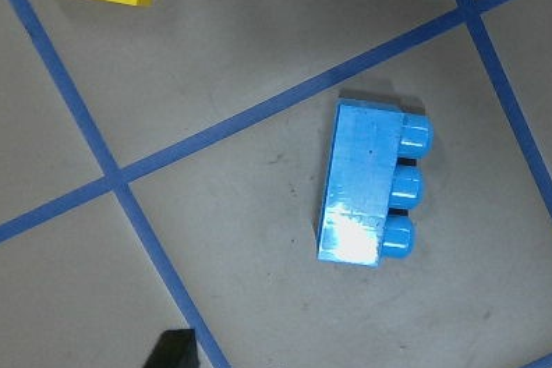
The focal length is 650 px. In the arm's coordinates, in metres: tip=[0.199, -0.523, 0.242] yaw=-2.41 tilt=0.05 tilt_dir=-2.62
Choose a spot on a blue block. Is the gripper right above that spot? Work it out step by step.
Blue block: at (374, 134)
Where the gripper would land: (354, 162)
Offset right in the image ≈ 0.012 m
Offset up in the image ≈ 0.016 m
Image right, in the arm's axes = (cos(yaw), sin(yaw)) = (cos(-2.41), sin(-2.41)) = (-0.744, -0.668)
Image up, in the arm's axes = (-sin(yaw), cos(yaw)) = (0.668, -0.744)
Move = offset right × image right + offset up × image up = 0.012 × (-0.744, -0.668) + 0.016 × (0.668, -0.744) = (0.002, -0.020) m
Goal = tip + move = (0.199, -0.523) + (0.002, -0.020) = (0.201, -0.543) m
Distance to move = √(0.002² + (-0.020)²) = 0.02010 m
Lined up (within 0.02 m)? 0.02010 ≥ 0.02, so no
